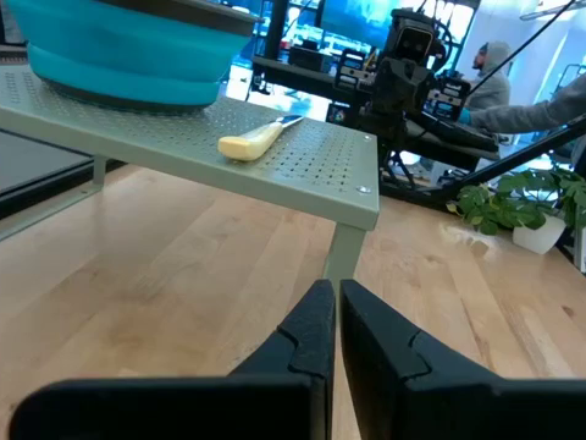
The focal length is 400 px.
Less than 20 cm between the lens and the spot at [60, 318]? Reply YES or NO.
NO

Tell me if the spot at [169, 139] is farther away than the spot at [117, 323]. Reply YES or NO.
NO

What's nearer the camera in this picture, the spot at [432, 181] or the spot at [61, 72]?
the spot at [61, 72]

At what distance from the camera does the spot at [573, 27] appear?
Roughly 380.1 cm from the viewpoint.

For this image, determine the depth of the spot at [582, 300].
52.1 cm or so.

